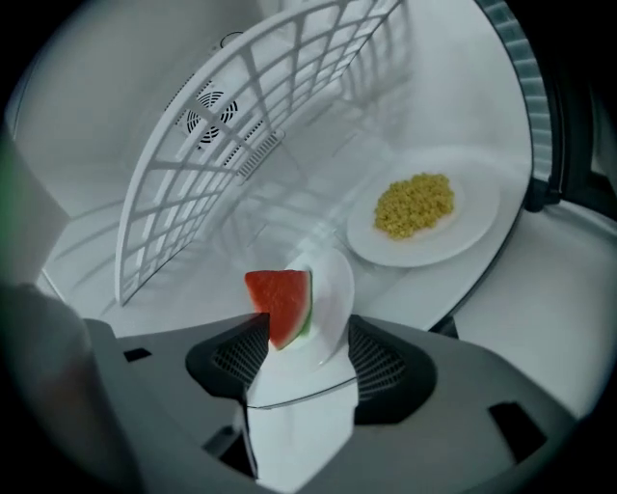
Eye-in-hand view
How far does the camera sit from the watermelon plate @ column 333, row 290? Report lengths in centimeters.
That's 13.3 centimeters.

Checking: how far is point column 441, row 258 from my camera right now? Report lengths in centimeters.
Estimated at 7.1 centimeters.

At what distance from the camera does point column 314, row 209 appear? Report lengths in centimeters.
About 23.8 centimeters from the camera.

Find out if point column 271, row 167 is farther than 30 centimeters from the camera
No

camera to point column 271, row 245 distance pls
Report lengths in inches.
It's about 10.0 inches away.

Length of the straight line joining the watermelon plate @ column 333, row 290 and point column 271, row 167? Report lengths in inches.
Roughly 7.6 inches in a straight line.

